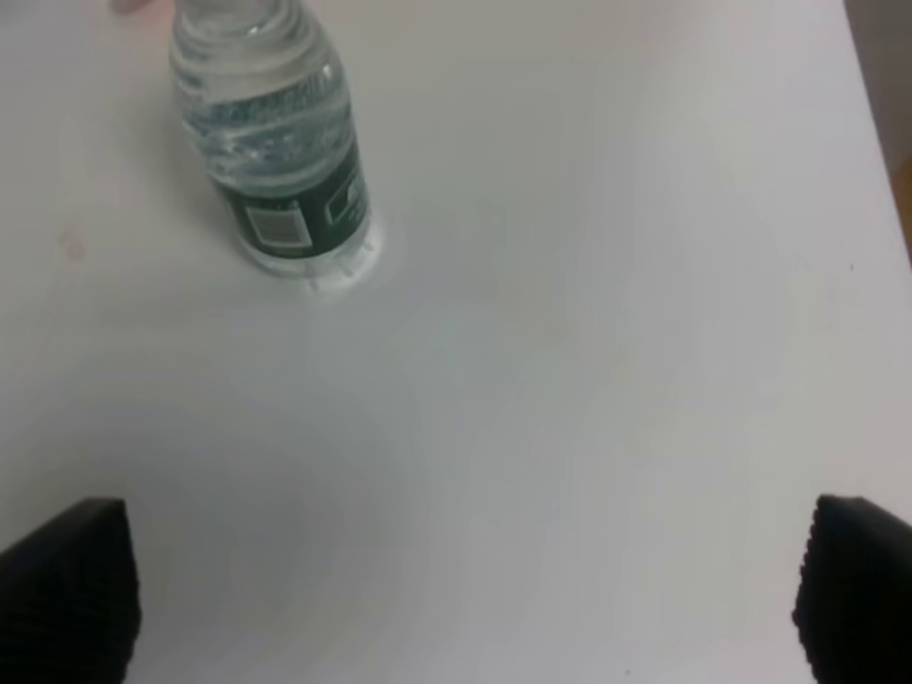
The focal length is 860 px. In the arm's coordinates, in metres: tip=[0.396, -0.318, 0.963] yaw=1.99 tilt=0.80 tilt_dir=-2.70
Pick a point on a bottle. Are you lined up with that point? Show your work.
Bottle: pixel (258, 74)
Spot straight below the gripper: (475, 668)
Offset right in the picture ≈ -0.066 m
Offset up in the picture ≈ 0.165 m
Picture right, in the arm's axes = (cos(yaw), sin(yaw)) = (cos(1.99), sin(1.99)) = (-0.407, 0.913)
Picture up, in the arm's axes = (-sin(yaw), cos(yaw)) = (-0.913, -0.407)
Move = offset right * picture right + offset up * picture up = -0.066 * (-0.407, 0.913) + 0.165 * (-0.913, -0.407) = (-0.124, -0.127) m
New position = tip + move = (0.396, -0.318) + (-0.124, -0.127) = (0.272, -0.445) m
Length of the move = sqrt((-0.124)^2 + (-0.127)^2) = 0.177 m
Lined up (within 0.02 m)? 0.177 >= 0.02, so no
